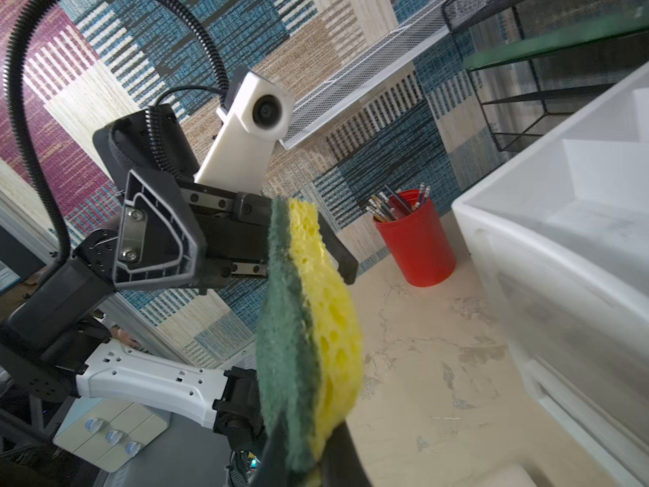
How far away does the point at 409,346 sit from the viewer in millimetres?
484

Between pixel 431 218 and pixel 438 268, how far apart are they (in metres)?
0.10

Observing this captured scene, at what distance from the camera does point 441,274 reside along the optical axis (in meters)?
0.55

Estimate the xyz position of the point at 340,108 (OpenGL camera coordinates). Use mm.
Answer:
(29, 240, -523)

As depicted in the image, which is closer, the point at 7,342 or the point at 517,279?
the point at 517,279

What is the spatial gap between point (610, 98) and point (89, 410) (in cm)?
94.1

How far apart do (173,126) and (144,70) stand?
0.42 meters

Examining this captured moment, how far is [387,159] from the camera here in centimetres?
68.2

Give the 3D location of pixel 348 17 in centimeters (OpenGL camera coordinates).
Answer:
(4.7, 43.0, -55.8)

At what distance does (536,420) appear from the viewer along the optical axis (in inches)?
12.89

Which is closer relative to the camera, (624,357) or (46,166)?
(624,357)

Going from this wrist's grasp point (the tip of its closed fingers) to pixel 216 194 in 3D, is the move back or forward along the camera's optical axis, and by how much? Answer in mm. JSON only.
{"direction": "forward", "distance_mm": 94}

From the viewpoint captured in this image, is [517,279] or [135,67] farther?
[135,67]

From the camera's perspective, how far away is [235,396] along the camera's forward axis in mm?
406

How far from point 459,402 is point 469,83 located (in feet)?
2.10

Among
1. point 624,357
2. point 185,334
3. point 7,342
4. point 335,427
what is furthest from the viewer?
point 185,334

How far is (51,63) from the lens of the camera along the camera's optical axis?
46.9cm

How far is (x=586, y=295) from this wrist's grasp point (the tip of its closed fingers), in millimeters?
159

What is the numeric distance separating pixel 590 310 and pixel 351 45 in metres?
0.60

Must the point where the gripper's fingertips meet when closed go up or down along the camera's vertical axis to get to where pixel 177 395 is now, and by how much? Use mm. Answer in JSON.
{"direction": "down", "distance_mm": 152}

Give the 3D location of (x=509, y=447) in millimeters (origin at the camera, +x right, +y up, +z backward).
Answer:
(207, -214, -322)

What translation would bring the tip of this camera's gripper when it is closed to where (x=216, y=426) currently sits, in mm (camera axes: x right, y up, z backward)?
(-153, -198, -294)

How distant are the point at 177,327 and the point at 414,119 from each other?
2.546 ft

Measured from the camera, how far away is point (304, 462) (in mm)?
62

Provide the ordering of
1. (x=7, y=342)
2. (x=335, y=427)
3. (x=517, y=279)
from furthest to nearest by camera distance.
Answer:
(x=7, y=342) > (x=517, y=279) > (x=335, y=427)

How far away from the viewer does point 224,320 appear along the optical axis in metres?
0.73

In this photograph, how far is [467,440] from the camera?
0.35m
